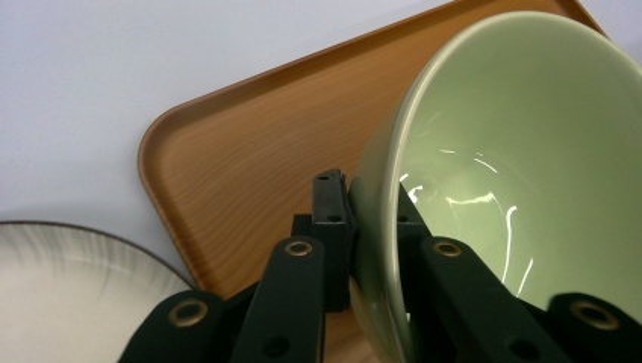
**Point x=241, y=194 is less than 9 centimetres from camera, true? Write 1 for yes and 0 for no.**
0

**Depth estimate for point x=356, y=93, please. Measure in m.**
0.220 metres

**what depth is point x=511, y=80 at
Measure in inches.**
5.3 inches

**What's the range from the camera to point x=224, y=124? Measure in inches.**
7.5 inches

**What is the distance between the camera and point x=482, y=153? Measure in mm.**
170 millimetres

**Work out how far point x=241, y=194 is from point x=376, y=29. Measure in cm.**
14.8 centimetres

